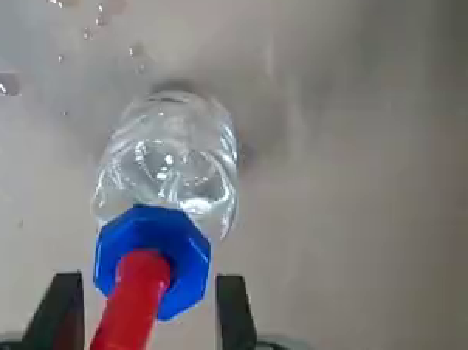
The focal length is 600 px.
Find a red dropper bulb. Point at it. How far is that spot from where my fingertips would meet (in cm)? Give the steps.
Where the fingertips would meet: at (152, 302), depth ~ 15.6 cm
Red dropper bulb: at (143, 276), depth ~ 16.4 cm
Ahead = object depth - fingertip depth = 16.4 - 15.6 = 0.8 cm
Right of the fingertips ~ -0.3 cm
Down from the fingertips ~ -0.4 cm
Straight-line distance = sqrt(ahead**2 + right**2 + down**2) = sqrt(0.8**2 + (-0.3)**2 + (-0.4)**2) = 0.9 cm
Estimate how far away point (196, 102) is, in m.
0.261
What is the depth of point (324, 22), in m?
0.260
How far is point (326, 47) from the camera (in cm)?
26.3
